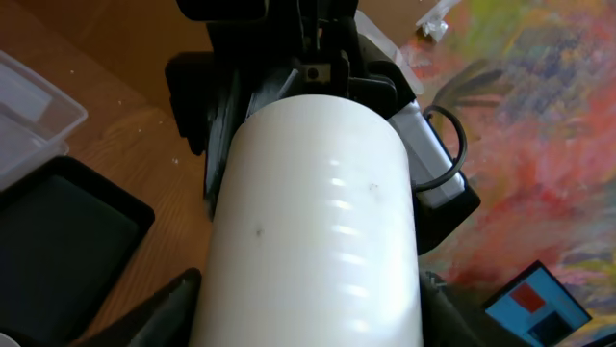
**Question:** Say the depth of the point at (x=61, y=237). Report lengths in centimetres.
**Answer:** I'd estimate 46.4 centimeters.

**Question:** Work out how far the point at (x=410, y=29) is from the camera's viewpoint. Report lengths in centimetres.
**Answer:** 85.0 centimeters, roughly.

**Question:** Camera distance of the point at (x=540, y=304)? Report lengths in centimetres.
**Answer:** 124.1 centimeters.

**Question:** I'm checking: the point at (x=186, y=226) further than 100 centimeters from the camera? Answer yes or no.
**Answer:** No.

